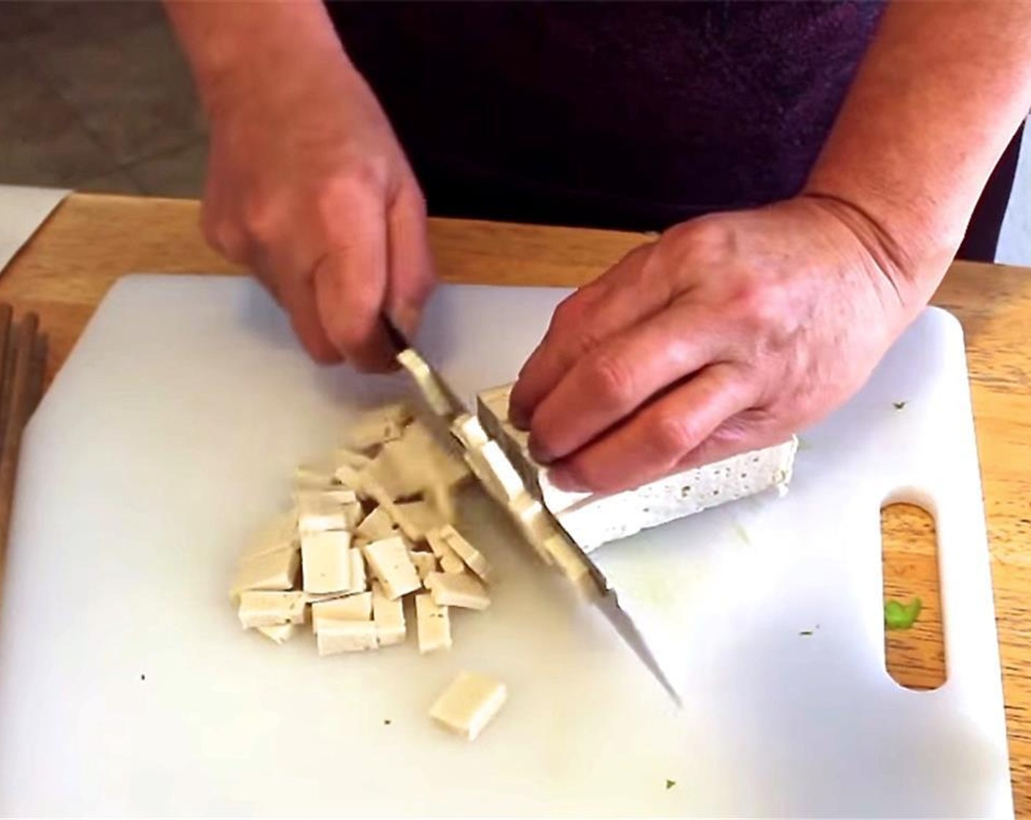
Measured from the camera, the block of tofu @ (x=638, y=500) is 85 cm away.
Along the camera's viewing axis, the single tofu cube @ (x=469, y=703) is 82 cm out.
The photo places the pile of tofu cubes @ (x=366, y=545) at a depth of 85 cm.
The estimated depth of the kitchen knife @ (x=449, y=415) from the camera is 89 cm.
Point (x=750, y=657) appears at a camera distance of 84 cm.
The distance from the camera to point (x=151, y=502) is 90 cm.
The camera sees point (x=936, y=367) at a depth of 93 cm.
